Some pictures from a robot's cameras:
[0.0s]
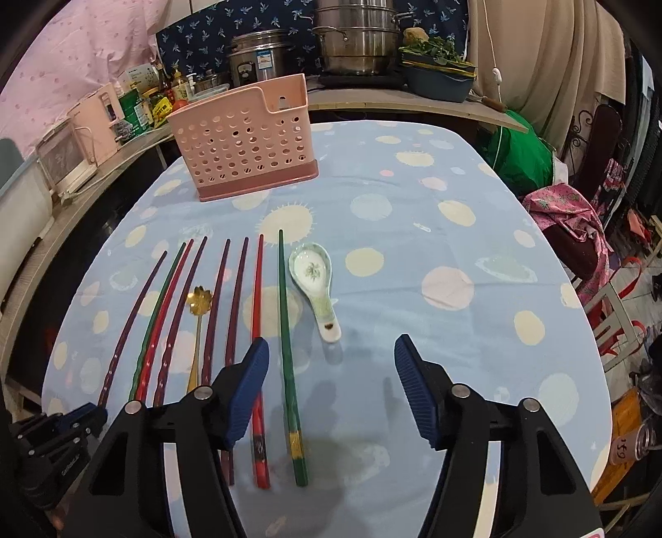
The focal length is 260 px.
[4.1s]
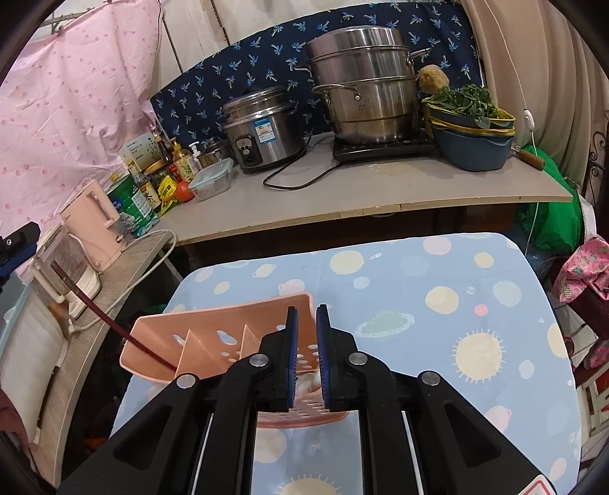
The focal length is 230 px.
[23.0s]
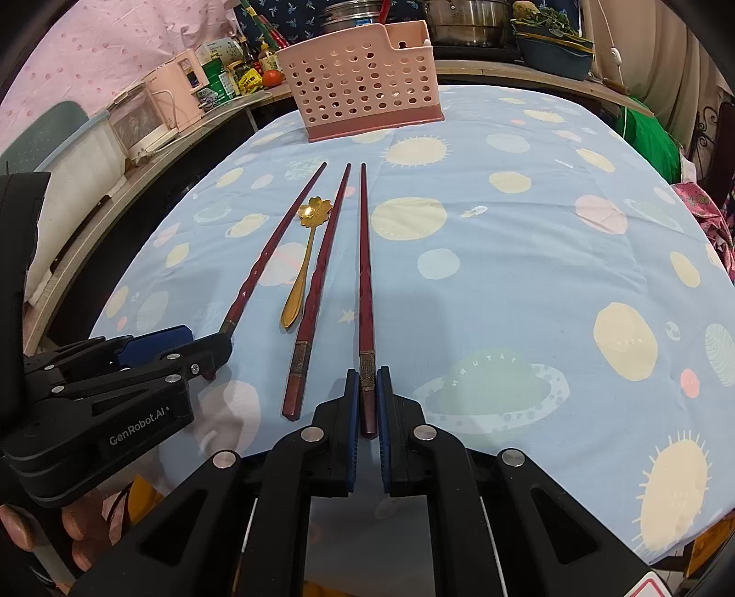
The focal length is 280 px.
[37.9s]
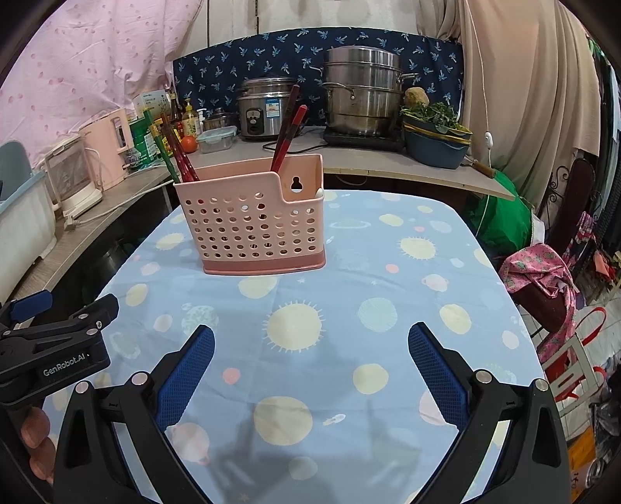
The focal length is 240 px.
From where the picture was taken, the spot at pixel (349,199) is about 51.0cm away.
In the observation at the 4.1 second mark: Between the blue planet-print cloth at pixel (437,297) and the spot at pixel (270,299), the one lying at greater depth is the blue planet-print cloth at pixel (437,297).
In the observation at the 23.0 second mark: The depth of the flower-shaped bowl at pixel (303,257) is 19.1cm.
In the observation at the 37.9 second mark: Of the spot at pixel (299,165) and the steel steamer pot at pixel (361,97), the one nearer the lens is the spot at pixel (299,165).
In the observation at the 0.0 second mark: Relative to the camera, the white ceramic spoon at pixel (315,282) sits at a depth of 22.5cm.
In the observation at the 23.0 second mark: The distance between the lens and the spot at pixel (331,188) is 23.9cm.
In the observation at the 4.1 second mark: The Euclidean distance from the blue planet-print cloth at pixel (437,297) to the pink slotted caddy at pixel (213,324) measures 26.9cm.
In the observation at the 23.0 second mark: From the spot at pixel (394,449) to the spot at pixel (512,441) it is 6.1cm.
